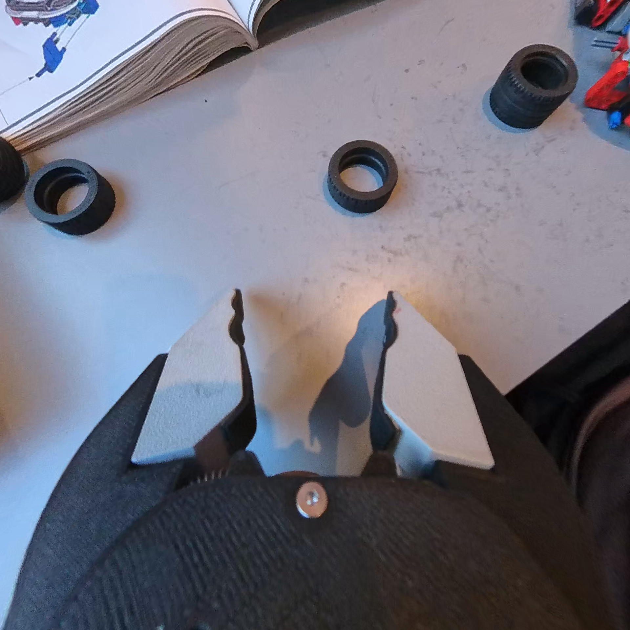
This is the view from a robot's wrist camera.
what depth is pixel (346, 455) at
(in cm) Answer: Looks like 14.2cm.
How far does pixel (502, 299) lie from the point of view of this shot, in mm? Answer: Looks like 161mm.
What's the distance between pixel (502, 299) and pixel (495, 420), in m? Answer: That's roughly 0.120m.
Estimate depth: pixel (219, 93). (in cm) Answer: I'd say 18.6cm.
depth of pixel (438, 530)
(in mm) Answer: Depth: 46mm.
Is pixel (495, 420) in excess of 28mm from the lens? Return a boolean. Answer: True
